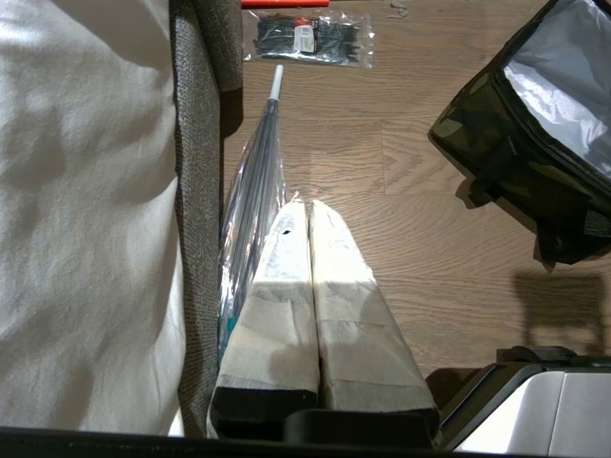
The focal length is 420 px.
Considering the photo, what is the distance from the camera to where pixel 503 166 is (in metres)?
0.623

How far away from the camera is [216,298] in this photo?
0.445 meters

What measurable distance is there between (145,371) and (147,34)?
0.223 meters

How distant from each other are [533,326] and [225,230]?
0.457 m

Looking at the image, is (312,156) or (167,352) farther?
(312,156)

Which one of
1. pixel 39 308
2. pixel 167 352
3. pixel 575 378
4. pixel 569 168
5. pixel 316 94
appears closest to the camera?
pixel 39 308

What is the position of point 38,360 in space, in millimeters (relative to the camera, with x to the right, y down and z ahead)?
(-103, 51, 149)

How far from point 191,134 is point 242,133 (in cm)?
28.5

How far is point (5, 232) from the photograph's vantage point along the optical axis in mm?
135

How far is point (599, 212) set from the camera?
0.577 metres

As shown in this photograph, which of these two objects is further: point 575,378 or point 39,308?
point 575,378

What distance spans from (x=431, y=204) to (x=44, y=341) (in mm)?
570

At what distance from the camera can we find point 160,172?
0.894 feet

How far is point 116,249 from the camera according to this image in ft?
0.695

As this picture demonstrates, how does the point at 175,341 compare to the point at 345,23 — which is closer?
the point at 175,341

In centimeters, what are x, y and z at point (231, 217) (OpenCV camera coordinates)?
(-10.1, -1.5, 55.1)

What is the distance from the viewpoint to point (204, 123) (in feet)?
1.306

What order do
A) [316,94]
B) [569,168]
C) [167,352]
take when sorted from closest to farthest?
[167,352], [569,168], [316,94]

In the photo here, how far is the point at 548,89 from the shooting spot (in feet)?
2.139

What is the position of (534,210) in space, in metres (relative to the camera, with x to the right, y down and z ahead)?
(0.345, -0.027, 0.659)

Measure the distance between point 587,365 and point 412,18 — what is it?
553 millimetres

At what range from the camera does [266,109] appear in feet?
2.025

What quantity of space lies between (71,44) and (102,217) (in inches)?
3.18
